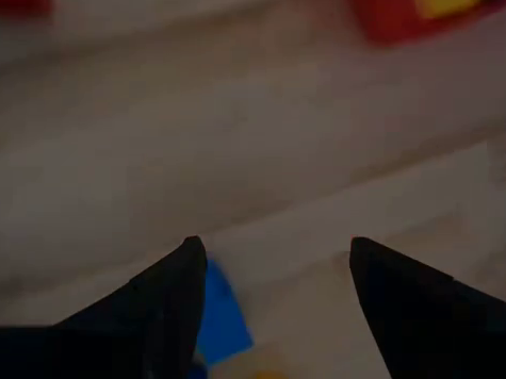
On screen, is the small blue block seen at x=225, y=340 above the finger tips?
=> No.
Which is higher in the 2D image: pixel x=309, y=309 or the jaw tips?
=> In the 2D image, the jaw tips appear higher than pixel x=309, y=309.
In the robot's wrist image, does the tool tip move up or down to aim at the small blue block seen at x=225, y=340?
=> To face the small blue block seen at x=225, y=340 head-on, the arm should shift in its camera frame down.
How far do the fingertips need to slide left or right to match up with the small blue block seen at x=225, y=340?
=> The side offset from the fingertips to the small blue block seen at x=225, y=340 works out to 2.6 cm to the left.
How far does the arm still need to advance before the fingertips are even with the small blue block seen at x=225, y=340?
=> The forward distance from the fingertips along the gripper's axis to the small blue block seen at x=225, y=340 is 7.6 cm.
